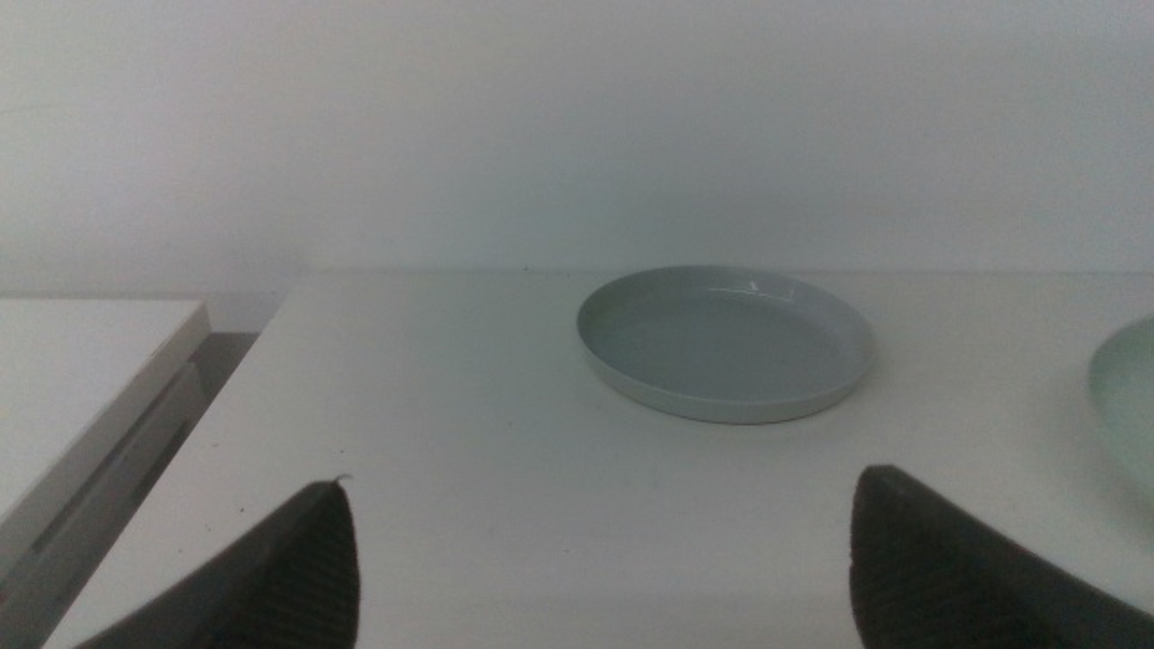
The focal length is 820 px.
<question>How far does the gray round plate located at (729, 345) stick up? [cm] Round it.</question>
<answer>It stands 2 cm high.</answer>
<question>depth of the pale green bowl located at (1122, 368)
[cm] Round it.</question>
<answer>Its depth is about 49 cm.</answer>
